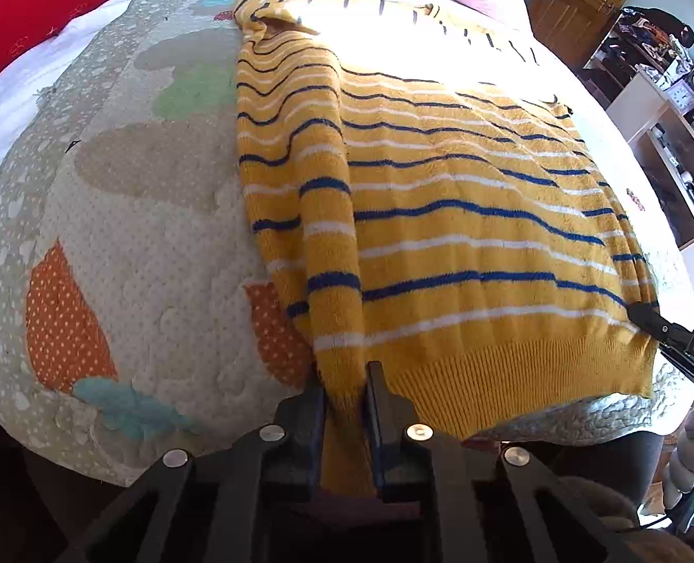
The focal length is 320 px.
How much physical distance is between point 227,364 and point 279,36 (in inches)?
11.09

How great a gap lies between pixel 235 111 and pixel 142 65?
150 mm

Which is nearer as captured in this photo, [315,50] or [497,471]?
[497,471]

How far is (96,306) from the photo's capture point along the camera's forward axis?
0.118 metres

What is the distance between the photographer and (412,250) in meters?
0.154

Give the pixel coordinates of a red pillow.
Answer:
[12, 24]

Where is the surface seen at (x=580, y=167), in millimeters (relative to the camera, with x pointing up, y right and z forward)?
(115, 232, 237)

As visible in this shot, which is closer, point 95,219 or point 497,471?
point 497,471

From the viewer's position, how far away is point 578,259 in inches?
7.33

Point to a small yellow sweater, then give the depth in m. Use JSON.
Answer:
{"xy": [450, 210], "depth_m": 0.165}

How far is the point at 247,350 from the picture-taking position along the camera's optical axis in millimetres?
135

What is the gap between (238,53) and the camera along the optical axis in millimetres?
231

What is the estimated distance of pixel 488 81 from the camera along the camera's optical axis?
0.915 feet

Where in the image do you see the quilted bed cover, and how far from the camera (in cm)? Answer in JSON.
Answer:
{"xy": [151, 229], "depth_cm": 13.6}

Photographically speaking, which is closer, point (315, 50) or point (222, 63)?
point (315, 50)

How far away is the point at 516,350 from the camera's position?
5.91 inches

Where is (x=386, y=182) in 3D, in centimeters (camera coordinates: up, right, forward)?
(5.6, 2.2, 17.1)

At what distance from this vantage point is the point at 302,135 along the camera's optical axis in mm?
153

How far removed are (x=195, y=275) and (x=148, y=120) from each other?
139 mm

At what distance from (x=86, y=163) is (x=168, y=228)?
87mm
